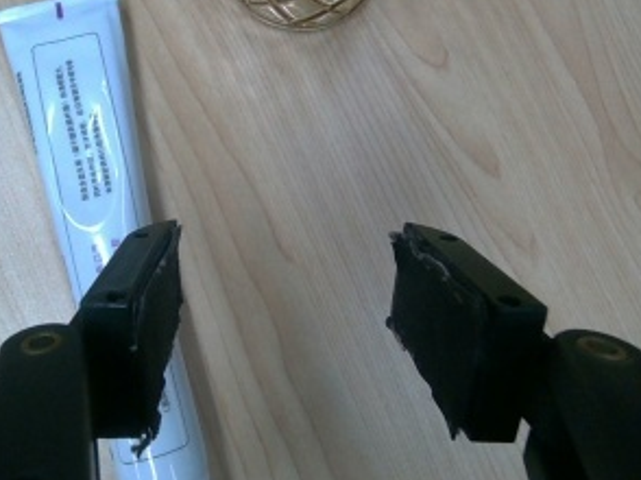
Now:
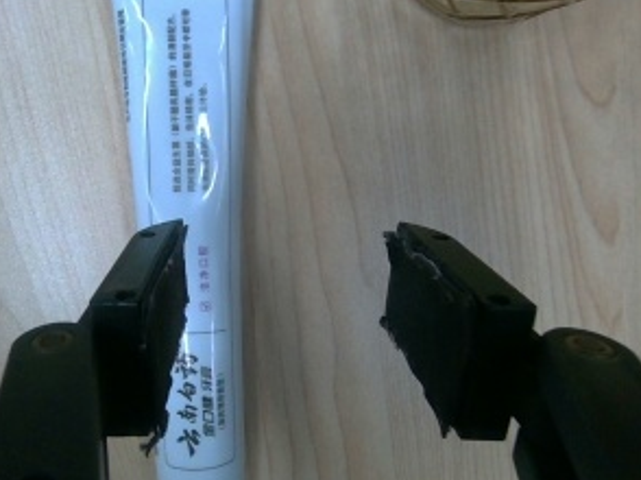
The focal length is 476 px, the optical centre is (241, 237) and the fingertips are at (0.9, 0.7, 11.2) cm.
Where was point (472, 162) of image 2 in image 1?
[348, 134]
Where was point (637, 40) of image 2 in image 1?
[450, 13]
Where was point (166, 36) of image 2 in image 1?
[56, 81]
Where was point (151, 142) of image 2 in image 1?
[57, 165]
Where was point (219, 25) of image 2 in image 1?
[97, 64]
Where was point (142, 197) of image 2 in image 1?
[57, 208]
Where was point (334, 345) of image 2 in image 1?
[274, 328]
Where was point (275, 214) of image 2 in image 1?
[187, 215]
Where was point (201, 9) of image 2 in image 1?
[81, 57]
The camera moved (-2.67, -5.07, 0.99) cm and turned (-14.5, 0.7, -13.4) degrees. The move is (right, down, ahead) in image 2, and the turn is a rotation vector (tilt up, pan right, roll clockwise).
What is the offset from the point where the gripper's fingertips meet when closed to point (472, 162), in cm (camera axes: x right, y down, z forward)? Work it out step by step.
Match in image 1: (348, 134)
Lens distortion: small
Corrected for the turn = (348, 134) rotated by (14.5, -0.7, 13.4) degrees = (388, 30)
Parallax in y = 30 - 162 = -132 px
Pixels from centre = 30 - 237 = -207 px
Depth = (focal length * move down - pixels from centre * move ahead) / parallax = (476 * (-5.07) - (-207) * 0.99) / (-132) = (-2413.32 - (-204.93)) / (-132) = -2208.39 / (-132) = 16.7 cm
Right of the camera = (x - centre x) * depth / focal length = (472 - 241) * 16.7 / 476 = 8.1 cm
Down from the camera = (y - centre y) * depth / focal length = (162 - 237) * 16.7 / 476 = -2.6 cm
Offset = (right, down, depth) - fingertips = (8.1, -2.6, 16.7) - (0.9, 0.7, 11.2) = (7.2, -3.3, 5.5) cm
Between the fingers? no
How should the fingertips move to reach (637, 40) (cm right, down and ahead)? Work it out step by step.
Match in image 1: (450, 13)
Lens distortion: small
Corrected for the turn = (450, 13) rotated by (14.5, -0.7, 13.4) degrees = (544, -87)
Parallax in y = -87 - 40 = -127 px
Pixels from centre = -87 - 237 = -324 px
Depth = (focal length * move down - pixels from centre * move ahead) / parallax = (476 * (-5.07) - (-324) * 0.99) / (-127) = (-2413.32 - (-320.76)) / (-127) = -2092.56 / (-127) = 16.5 cm
Right of the camera ≈ 13.9 cm
Down from the camera ≈ -6.9 cm
Offset = (right, down, depth) - fingertips = (13.9, -6.9, 16.5) - (0.9, 0.7, 11.2) = (13.0, -7.6, 5.3) cm
Between the fingers? no
